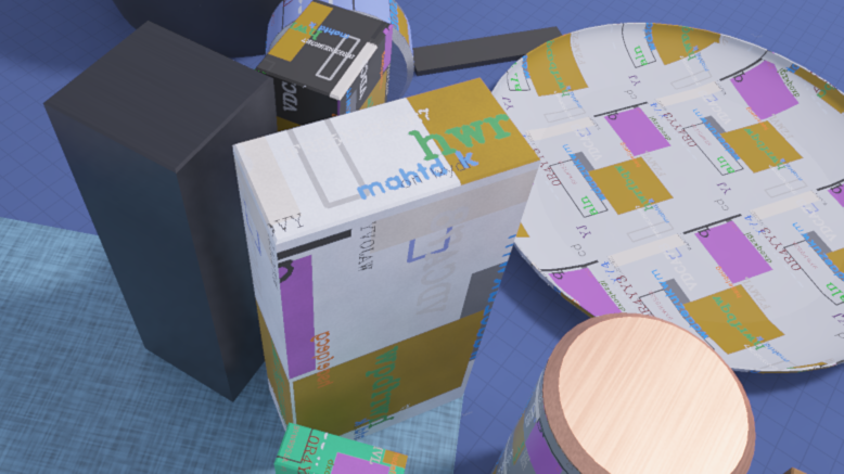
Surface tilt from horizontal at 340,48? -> Roughly 0 deg
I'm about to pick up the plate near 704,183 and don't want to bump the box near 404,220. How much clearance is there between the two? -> Roughly 2.3in
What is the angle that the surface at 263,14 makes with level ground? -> Roughly 76 deg
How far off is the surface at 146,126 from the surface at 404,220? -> Roughly 3.3in
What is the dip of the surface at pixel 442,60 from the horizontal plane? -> Roughly 0 deg
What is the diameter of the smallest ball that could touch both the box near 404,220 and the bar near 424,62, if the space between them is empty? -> Roughly 7.4in
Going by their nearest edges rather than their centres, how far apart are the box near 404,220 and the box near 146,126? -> Roughly 0.4in
